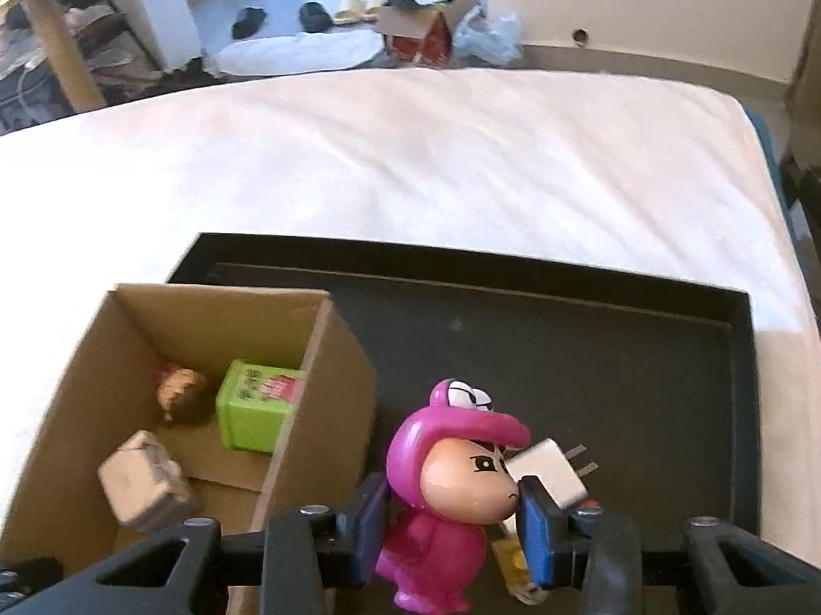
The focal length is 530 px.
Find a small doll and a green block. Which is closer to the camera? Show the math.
Small doll: pixel (448, 475), depth ≈ 12.1 cm
Green block: pixel (257, 397), depth ≈ 26.4 cm
Depths: 12.1 < 26.4
Answer: small doll
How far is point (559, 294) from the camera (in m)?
0.347
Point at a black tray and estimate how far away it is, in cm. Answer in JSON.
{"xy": [636, 368], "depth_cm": 31.7}
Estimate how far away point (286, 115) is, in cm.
51.4
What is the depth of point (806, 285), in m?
0.331
